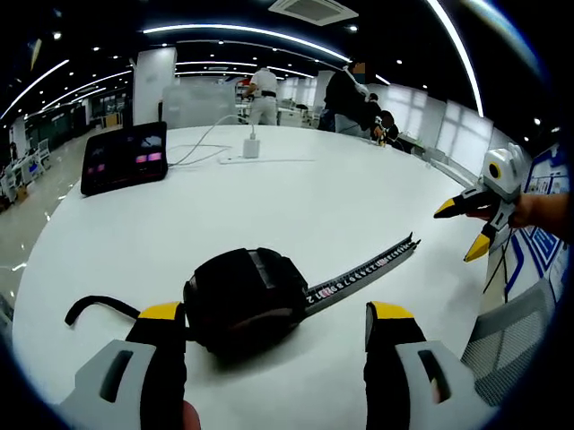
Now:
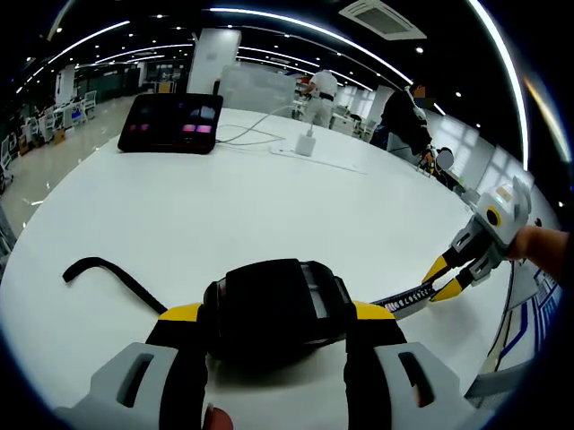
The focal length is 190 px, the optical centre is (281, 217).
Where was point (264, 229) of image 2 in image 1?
[226, 235]
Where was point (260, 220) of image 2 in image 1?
[222, 228]
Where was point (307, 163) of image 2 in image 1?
[257, 165]
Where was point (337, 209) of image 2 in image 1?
[292, 200]
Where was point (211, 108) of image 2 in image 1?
[157, 137]
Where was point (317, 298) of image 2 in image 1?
[264, 274]
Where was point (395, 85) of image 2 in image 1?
[335, 67]
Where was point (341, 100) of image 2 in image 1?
[284, 94]
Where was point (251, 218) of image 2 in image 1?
[213, 228]
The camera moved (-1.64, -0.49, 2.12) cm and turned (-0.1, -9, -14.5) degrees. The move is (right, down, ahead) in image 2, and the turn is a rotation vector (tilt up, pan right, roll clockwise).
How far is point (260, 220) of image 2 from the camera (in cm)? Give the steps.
Match in image 1: (222, 228)
Lens distortion: small
With the camera's turn undone = (222, 228) rotated by (0.1, 9, 14.5) degrees = (252, 216)
Parallax in x = 252 - 260 = -8 px, too small to triangulate
Depth by eye: about 23.8 cm
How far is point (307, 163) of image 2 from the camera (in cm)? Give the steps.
Match in image 1: (257, 165)
Lens distortion: small
With the camera's turn undone = (257, 165) rotated by (0.1, 9, 14.5) degrees = (300, 164)
Parallax in x = 300 - 307 = -7 px, too small to triangulate
Depth by eye: about 44.0 cm
